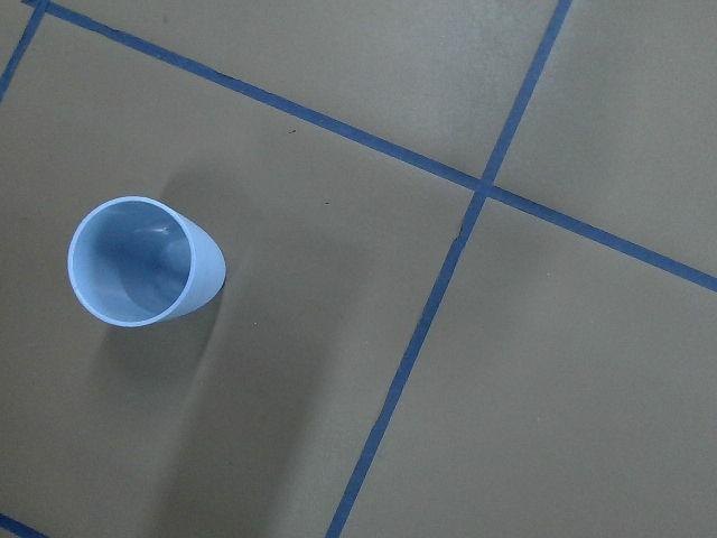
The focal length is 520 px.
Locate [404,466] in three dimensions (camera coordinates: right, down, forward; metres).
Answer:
(0.035, 0.155, 0.402)

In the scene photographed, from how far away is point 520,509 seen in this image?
397 millimetres

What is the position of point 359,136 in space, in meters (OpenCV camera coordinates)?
(-0.001, -0.105, 0.417)

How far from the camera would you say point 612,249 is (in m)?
0.41

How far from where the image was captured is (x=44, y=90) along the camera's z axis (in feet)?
1.41

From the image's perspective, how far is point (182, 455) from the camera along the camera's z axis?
1.343 ft

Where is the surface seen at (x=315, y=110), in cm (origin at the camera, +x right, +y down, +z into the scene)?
(-3.6, -12.7, 42.0)

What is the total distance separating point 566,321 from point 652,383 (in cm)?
8.0

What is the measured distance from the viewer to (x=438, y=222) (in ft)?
1.35

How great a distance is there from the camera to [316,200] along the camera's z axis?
1.364 ft

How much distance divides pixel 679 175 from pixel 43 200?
51.1cm

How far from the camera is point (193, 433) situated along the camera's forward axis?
0.41 m

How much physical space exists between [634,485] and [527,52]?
349mm

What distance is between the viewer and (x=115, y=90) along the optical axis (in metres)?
0.43

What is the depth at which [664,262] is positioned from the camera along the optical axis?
40.2cm

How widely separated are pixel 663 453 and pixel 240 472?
0.33m

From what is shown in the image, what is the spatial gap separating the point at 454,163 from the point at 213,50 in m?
0.22

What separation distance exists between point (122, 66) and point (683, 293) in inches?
19.10
